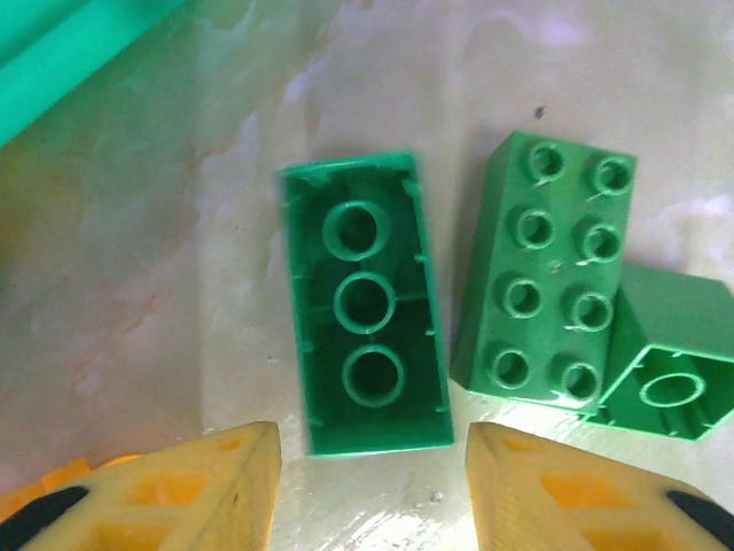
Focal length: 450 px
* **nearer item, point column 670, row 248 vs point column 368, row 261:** point column 368, row 261
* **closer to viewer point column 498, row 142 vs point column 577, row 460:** point column 577, row 460
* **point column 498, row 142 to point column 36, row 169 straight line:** 12.8 centimeters
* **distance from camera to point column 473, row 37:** 12.9 centimeters
